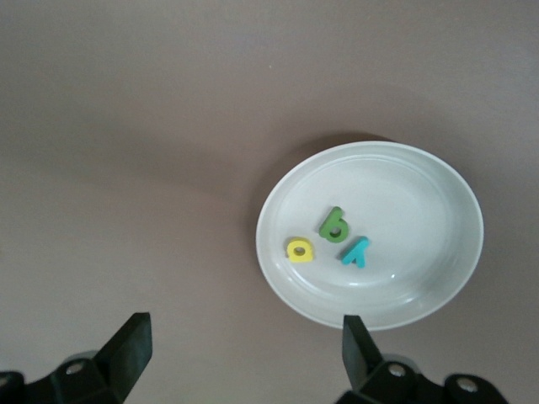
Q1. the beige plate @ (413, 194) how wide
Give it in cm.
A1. 19.7cm.

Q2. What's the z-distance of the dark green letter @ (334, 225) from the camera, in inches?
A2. 12.0in.

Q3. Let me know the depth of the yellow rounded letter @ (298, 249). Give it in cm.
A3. 33.0cm.

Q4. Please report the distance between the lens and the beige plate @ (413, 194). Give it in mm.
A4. 289mm.

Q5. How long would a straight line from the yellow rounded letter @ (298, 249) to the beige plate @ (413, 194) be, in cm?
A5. 12.0cm.

